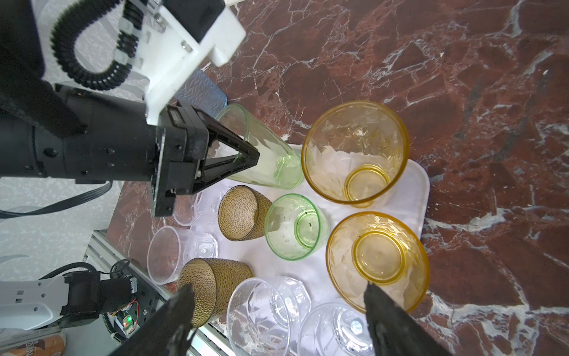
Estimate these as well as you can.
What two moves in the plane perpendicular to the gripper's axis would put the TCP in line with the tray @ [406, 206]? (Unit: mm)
Right 160 mm, then down 54 mm.
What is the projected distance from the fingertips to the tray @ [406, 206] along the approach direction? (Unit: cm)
15.0 cm.
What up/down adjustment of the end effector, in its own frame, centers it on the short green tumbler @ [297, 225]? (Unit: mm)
Down 112 mm.
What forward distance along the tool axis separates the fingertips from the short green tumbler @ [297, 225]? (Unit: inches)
7.4 in.
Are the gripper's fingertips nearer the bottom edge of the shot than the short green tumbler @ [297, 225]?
Yes.
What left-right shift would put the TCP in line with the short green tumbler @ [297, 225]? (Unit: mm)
Right 29 mm.
